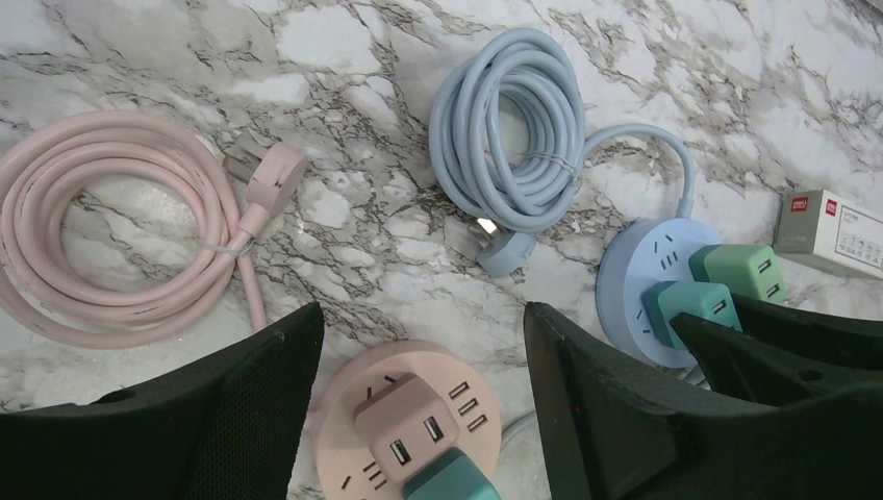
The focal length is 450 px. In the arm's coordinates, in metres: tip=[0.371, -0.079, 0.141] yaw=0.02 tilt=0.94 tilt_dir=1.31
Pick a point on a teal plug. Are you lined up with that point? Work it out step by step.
Teal plug: pixel (673, 297)
Spot straight below the gripper: (353, 290)
Offset right in the image: about 0.189 m
Offset up in the image: about -0.006 m
Image right, in the arm's axes = (cos(yaw), sin(yaw)) = (cos(0.02), sin(0.02)) = (1.000, 0.020)
Image up, in the arm's axes = (-sin(yaw), cos(yaw)) = (-0.020, 1.000)
Move = offset right * image right + offset up * image up = 0.189 * (1.000, 0.020) + (-0.006) * (-0.020, 1.000) = (0.189, -0.002) m
Target = tip + move = (0.371, -0.079) + (0.189, -0.002) = (0.560, -0.081) m
Length of the move = sqrt(0.189^2 + (-0.002)^2) = 0.189 m
Lined up (within 0.02 m)? 0.189 >= 0.02, so no
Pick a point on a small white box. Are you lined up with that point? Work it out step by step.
Small white box: pixel (829, 231)
Spot straight below the gripper: (353, 290)
Offset right in the image: about 0.386 m
Offset up in the image: about 0.041 m
Image right, in the arm's axes = (cos(yaw), sin(yaw)) = (cos(0.02), sin(0.02)) = (1.000, 0.020)
Image up, in the arm's axes = (-sin(yaw), cos(yaw)) = (-0.020, 1.000)
Move = offset right * image right + offset up * image up = 0.386 * (1.000, 0.020) + 0.041 * (-0.020, 1.000) = (0.385, 0.049) m
Target = tip + move = (0.371, -0.079) + (0.385, 0.049) = (0.756, -0.030) m
Length of the move = sqrt(0.385^2 + 0.049^2) = 0.388 m
Lined up (within 0.02 m)? 0.388 >= 0.02, so no
